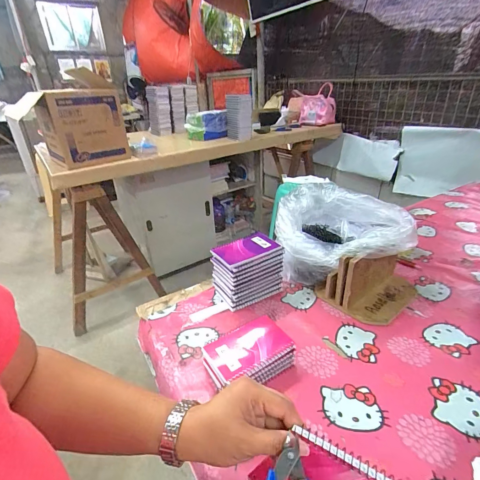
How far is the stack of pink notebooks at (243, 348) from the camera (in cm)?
50.1
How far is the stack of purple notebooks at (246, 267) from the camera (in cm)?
66.4
